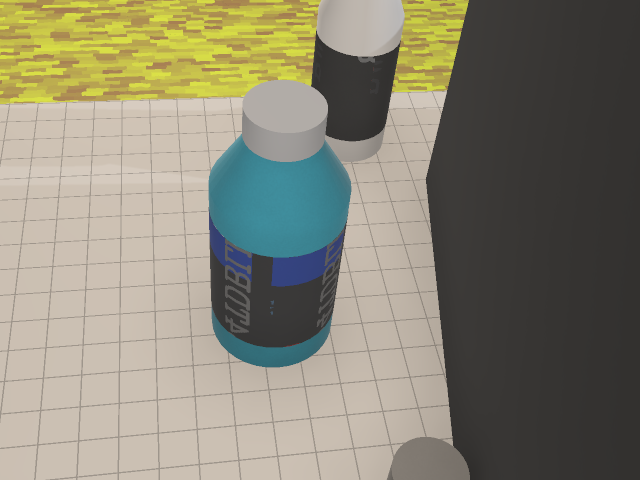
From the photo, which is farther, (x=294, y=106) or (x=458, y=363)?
(x=458, y=363)

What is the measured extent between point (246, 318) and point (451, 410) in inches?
3.75

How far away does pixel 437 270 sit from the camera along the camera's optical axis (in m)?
0.39

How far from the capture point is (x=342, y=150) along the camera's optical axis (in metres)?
0.44

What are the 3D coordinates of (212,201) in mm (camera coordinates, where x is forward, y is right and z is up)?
(302, -40, 14)

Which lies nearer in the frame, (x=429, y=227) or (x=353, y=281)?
(x=353, y=281)

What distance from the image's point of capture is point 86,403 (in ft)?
1.10

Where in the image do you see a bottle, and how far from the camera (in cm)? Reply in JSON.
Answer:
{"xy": [277, 228], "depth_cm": 29.1}

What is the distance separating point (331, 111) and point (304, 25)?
1.35 m

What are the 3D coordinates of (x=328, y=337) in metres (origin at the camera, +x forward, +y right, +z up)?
(0.367, 0.004, -0.044)

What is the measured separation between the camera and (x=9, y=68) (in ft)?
5.05

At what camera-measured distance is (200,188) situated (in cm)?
42.6

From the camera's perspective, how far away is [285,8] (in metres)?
1.76

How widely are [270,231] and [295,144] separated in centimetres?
3.4

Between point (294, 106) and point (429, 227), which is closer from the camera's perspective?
point (294, 106)

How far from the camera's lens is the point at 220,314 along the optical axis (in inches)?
13.52

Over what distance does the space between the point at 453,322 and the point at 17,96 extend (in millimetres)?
1322

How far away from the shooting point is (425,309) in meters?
0.38
